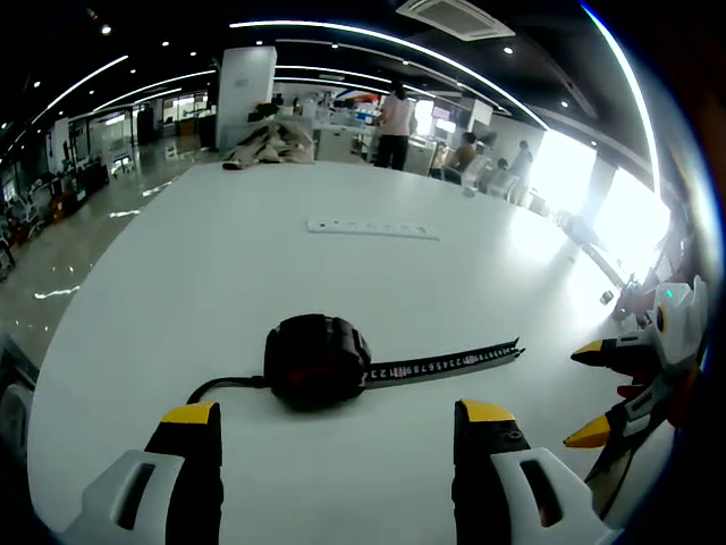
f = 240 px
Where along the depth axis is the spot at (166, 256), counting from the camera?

I'd say 0.325 metres.

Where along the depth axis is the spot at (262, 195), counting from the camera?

I'd say 0.540 metres.

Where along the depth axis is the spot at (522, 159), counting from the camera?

I'd say 2.700 metres.

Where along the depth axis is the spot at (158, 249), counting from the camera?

I'd say 0.335 metres.

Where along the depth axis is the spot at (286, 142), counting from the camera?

I'd say 0.872 metres.

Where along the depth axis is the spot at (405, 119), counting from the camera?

I'd say 2.252 metres.

